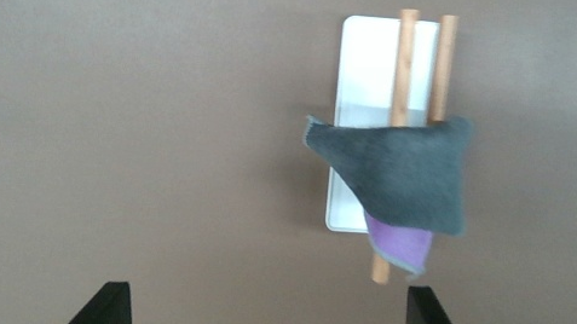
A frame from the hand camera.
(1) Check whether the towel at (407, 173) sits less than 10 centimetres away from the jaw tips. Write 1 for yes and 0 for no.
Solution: 0
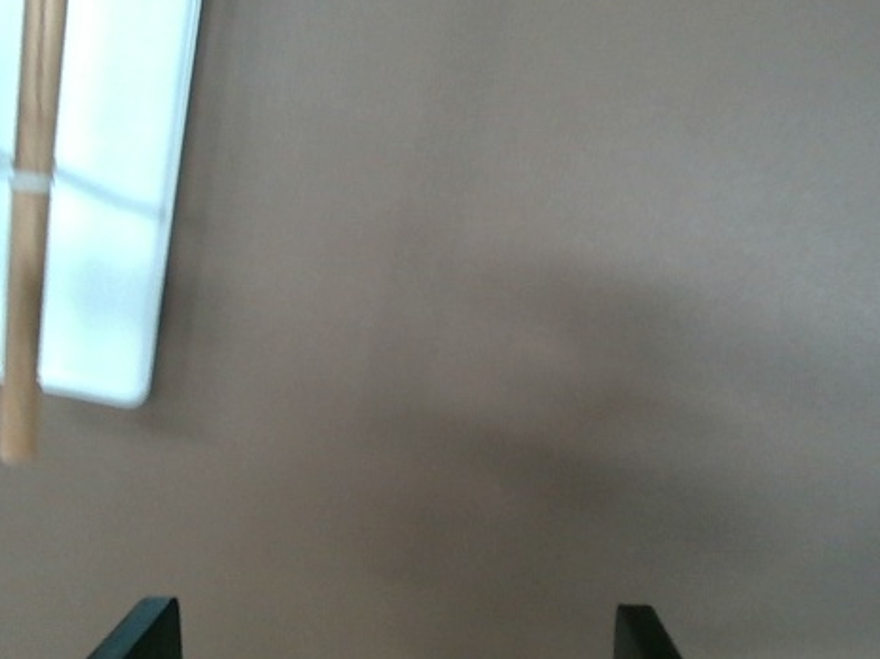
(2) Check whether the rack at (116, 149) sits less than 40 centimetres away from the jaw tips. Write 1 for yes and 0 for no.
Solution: 1
